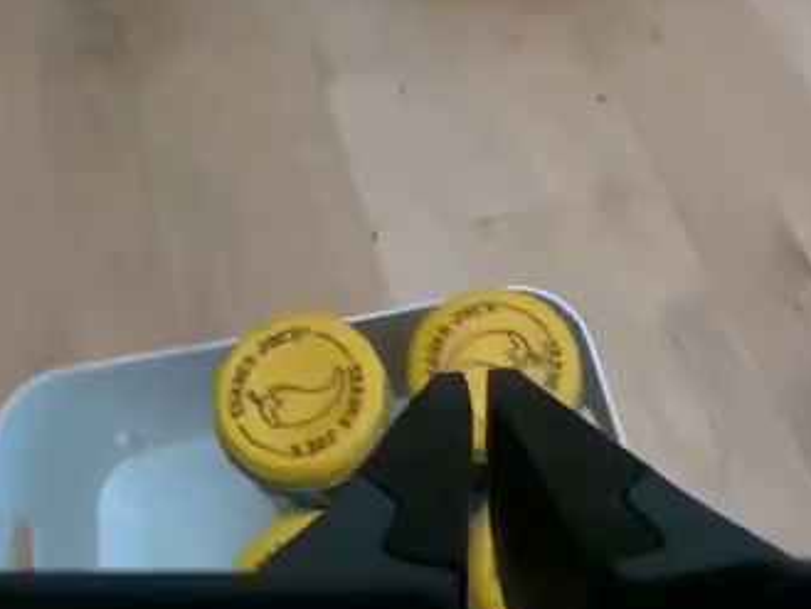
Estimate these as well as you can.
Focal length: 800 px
(1) how wide would u say the lid at x=299, y=383 is
Tell me briefly.
Solution: Probably around 4.6 cm.
(2) Depth-wise, which is further back, the white tray or the lid at x=299, y=383? Answer in a sentence.
Solution: The white tray, it's more distant.
